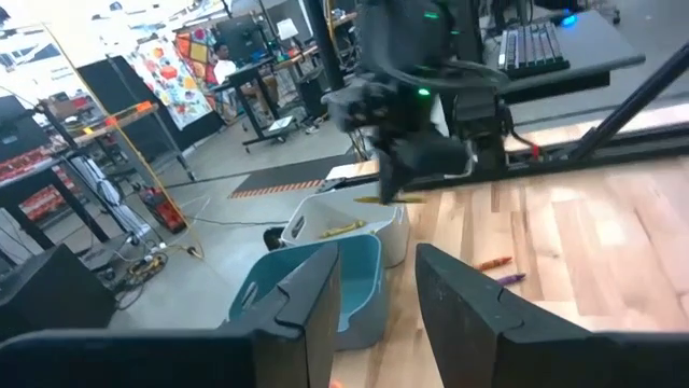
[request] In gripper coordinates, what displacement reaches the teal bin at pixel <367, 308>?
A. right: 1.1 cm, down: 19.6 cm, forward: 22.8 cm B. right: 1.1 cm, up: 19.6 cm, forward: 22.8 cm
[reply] A
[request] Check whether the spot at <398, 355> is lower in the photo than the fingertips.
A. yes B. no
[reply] A
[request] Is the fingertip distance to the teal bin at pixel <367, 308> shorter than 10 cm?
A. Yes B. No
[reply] B
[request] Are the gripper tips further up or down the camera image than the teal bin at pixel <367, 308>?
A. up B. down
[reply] A
